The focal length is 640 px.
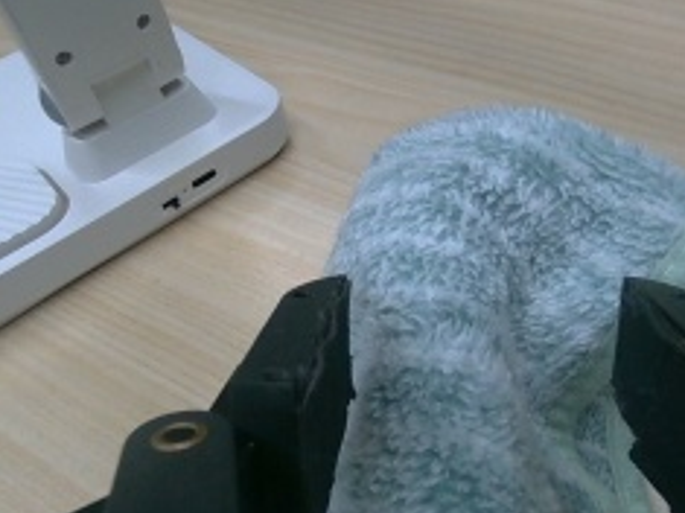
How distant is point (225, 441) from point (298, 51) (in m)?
0.227

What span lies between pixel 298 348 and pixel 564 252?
0.056 m

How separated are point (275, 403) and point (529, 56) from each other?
21.2 centimetres

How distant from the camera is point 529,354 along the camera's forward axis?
103 mm

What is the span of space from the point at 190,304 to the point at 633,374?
0.133 meters

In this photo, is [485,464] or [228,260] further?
[228,260]

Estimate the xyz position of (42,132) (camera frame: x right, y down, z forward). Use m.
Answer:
(-0.099, -0.041, 0.228)

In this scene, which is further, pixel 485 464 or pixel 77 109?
pixel 77 109

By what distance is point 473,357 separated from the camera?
0.090 m

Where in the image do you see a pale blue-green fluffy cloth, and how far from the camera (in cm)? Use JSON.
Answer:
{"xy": [496, 295], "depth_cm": 9.7}

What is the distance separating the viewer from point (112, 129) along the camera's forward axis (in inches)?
7.83

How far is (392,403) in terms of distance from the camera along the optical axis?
3.63 inches

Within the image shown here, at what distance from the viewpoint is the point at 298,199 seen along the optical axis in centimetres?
20.9

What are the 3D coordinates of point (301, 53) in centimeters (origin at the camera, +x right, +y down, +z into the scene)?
(-1.6, -8.2, 26.6)

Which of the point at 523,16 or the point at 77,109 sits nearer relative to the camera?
the point at 77,109

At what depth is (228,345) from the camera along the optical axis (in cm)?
17.5

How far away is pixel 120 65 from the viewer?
19.0 centimetres

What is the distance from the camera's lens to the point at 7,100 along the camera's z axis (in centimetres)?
24.5
